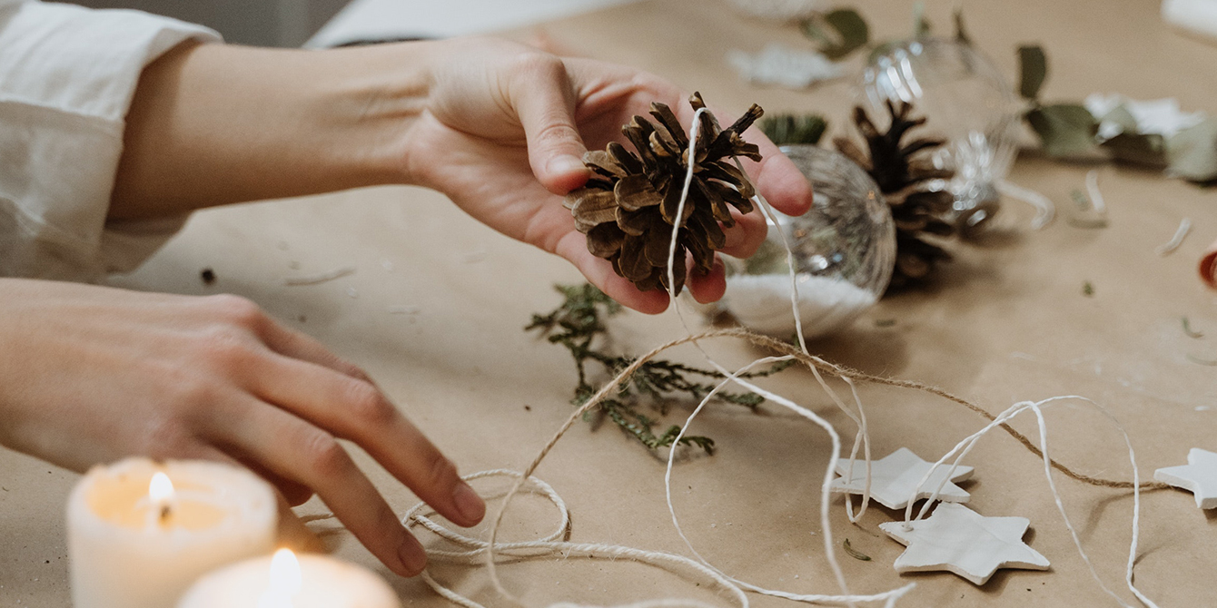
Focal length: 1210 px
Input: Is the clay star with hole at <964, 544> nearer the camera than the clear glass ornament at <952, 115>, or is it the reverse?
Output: In the comparison between the clay star with hole at <964, 544> and the clear glass ornament at <952, 115>, the closer to the camera is the clay star with hole.
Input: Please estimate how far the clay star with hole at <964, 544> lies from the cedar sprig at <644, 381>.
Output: The distance from the clay star with hole at <964, 544> to the cedar sprig at <644, 381> is 13.9 centimetres.
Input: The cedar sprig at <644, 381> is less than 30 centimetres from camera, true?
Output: no
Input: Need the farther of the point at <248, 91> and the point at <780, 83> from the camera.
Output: Looking at the point at <248, 91> and the point at <780, 83>, the one further back is the point at <780, 83>.
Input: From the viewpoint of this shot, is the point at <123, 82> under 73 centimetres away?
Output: yes
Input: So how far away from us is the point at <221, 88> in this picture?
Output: The range from the camera to the point at <221, 88> is 52.4 centimetres.
